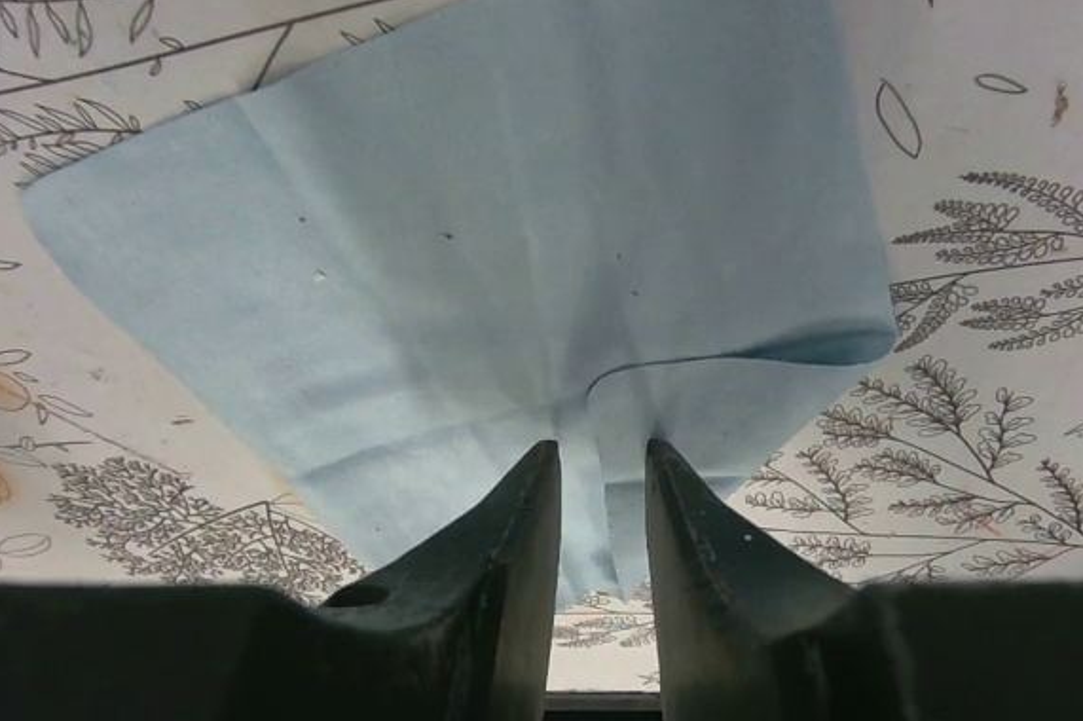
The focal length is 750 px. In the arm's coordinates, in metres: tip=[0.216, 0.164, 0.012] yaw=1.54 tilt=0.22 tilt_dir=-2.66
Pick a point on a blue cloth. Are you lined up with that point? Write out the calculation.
Blue cloth: at (526, 243)
Where the gripper would land: (601, 440)
Gap right in the picture ~ -0.011 m
Gap up in the picture ~ 0.046 m
Picture right, in the arm's axes = (cos(yaw), sin(yaw)) = (cos(1.54), sin(1.54)) = (0.031, 1.000)
Picture up, in the arm's axes = (-sin(yaw), cos(yaw)) = (-1.000, 0.031)
Move = gap right * picture right + gap up * picture up = -0.011 * (0.031, 1.000) + 0.046 * (-1.000, 0.031) = (-0.046, -0.010) m
New position = tip + move = (0.216, 0.164) + (-0.046, -0.010) = (0.170, 0.154) m
Distance to move = sqrt((-0.046)**2 + (-0.010)**2) = 0.047 m
Lined up (within 0.02 m)? 0.047 >= 0.02, so no
